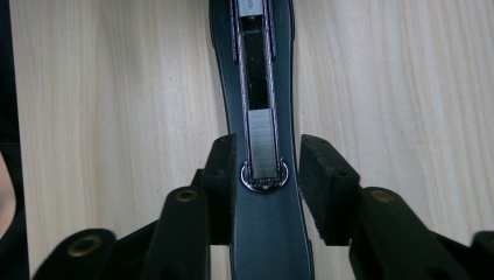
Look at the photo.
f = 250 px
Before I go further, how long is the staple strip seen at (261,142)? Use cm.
approximately 3 centimeters

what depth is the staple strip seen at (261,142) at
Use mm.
approximately 125 millimeters

